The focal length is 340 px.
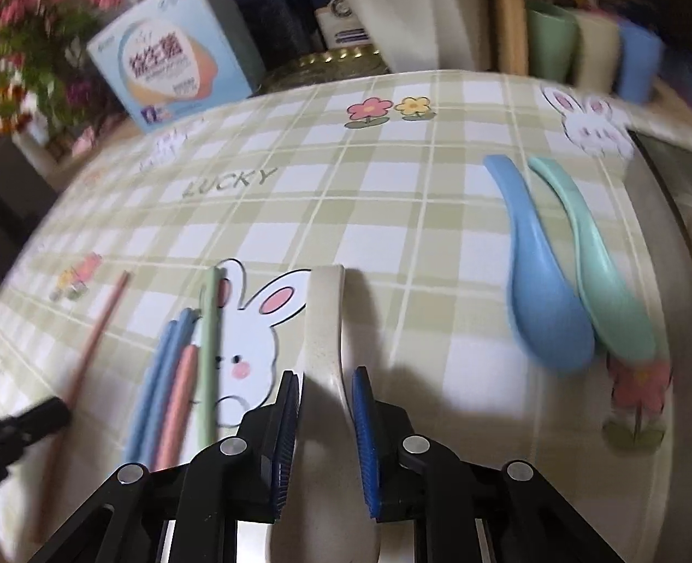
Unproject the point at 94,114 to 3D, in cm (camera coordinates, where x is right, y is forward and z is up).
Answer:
(-69.7, 67.2, 49.3)

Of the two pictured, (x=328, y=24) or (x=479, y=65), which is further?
(x=328, y=24)

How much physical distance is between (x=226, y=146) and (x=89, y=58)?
78.2cm

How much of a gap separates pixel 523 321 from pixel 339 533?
0.10m

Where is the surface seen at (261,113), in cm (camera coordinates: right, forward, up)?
(-8.9, 32.9, 18.4)

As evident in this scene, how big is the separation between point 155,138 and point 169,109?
12.2cm

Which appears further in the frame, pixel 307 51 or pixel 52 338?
pixel 307 51

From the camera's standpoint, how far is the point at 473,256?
0.16m

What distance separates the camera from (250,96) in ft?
1.42

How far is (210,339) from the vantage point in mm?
165

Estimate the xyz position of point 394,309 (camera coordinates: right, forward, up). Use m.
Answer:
(0.022, 0.154, -0.013)

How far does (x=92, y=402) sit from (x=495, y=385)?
0.23 metres

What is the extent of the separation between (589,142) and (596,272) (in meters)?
0.14

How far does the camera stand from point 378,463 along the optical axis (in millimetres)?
69

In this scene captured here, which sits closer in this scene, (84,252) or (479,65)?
(84,252)

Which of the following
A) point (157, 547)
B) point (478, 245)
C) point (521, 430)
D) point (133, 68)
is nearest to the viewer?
point (157, 547)

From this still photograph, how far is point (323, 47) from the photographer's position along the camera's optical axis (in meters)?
0.51

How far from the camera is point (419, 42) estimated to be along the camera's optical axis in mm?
274

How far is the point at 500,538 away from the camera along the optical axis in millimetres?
50

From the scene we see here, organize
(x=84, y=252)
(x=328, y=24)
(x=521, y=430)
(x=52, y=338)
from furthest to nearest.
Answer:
(x=328, y=24) > (x=84, y=252) > (x=52, y=338) > (x=521, y=430)

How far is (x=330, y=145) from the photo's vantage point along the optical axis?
251mm

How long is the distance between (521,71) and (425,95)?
10.5 centimetres

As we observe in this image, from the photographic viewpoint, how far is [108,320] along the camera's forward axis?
0.20 meters
